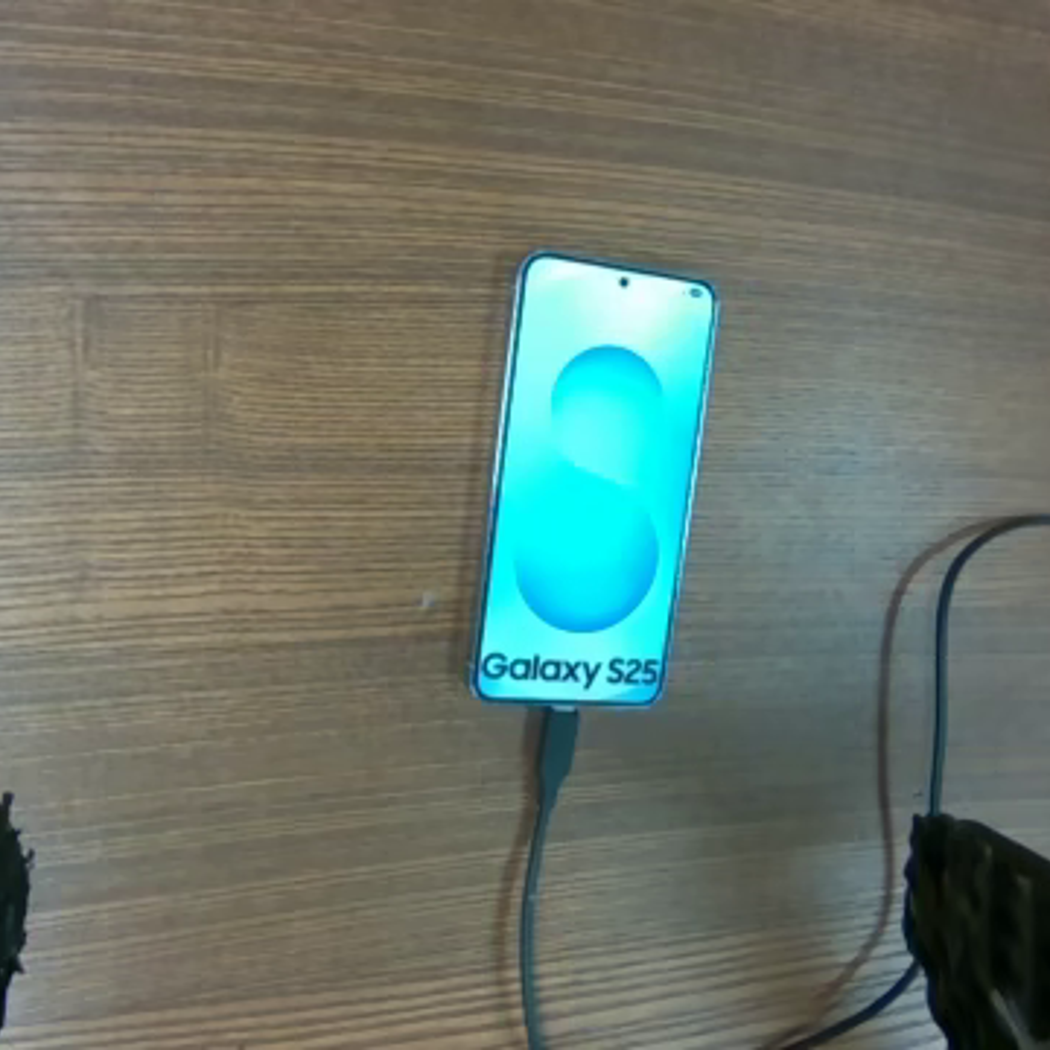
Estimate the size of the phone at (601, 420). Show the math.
Actual size ~ 14.5 cm
Edge pixels: (566, 703), (621, 267)
Size in the image = sqrt((621 - 566)**2 + (703 - 267)**2) = 439 px
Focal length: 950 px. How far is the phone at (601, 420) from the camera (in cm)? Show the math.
Depth = focal length * actual size / size in the image = 950 * 14.5 / 439 = 31.4 cm
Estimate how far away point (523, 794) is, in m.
0.33
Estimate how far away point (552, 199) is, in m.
0.30
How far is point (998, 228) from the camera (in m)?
0.36
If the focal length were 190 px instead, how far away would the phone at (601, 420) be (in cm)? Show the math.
Depth = focal length * actual size / size in the image = 190 * 14.5 / 439 = 6.3 cm
